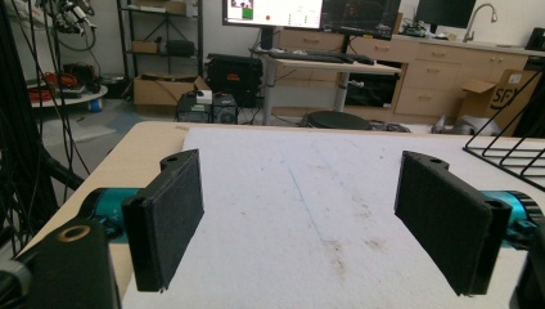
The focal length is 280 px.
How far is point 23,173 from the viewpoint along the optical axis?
95.2cm

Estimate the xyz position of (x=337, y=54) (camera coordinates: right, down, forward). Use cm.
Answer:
(43.2, -66.5, 186.3)

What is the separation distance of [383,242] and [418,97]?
10.251 feet

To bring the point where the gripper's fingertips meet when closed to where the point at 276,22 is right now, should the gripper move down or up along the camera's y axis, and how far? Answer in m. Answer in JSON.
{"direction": "up", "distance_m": 0.799}

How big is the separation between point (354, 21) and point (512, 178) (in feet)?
5.781

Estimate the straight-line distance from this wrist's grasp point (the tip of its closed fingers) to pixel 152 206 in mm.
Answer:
61

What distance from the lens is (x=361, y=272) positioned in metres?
0.202

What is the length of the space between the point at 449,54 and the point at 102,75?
3.508 m

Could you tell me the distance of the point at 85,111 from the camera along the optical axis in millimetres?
2359

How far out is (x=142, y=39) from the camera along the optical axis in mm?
2925

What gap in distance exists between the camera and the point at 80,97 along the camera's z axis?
7.315 ft

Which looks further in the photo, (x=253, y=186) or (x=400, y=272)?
(x=253, y=186)

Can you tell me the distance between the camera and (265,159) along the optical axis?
1.184 feet

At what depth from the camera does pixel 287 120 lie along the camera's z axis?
2572 mm

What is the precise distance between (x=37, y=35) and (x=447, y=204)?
287.1 cm

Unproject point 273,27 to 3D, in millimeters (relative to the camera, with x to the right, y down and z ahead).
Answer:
(2, -766, 1686)

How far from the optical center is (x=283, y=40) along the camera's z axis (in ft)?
8.267

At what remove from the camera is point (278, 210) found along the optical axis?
10.31 inches

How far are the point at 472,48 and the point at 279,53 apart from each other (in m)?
2.369

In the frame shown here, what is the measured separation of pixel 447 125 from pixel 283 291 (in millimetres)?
3290

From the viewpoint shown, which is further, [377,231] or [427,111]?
[427,111]

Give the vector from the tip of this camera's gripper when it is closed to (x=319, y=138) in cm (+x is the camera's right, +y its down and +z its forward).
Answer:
(6.5, -3.3, 33.4)

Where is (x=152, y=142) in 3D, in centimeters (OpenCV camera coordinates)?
(-18.2, -1.8, 42.1)

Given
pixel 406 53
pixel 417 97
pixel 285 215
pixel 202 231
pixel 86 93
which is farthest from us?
pixel 417 97

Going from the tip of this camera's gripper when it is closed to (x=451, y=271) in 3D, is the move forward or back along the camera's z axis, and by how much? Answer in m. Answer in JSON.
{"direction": "back", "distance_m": 0.037}

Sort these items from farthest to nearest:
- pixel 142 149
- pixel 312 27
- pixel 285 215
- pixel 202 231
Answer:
pixel 312 27
pixel 142 149
pixel 285 215
pixel 202 231

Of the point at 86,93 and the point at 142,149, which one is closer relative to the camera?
the point at 142,149
